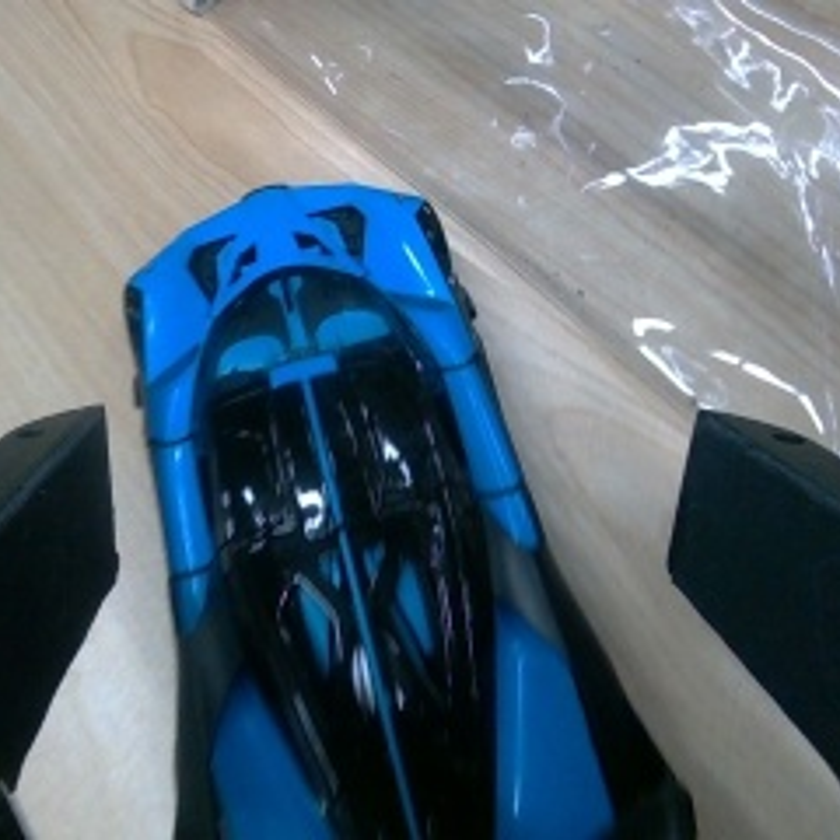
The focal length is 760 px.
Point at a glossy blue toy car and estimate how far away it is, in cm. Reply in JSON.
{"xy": [383, 722], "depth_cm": 10.5}
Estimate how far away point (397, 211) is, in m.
0.156
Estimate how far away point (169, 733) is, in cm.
13.8
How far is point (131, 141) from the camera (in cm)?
21.0
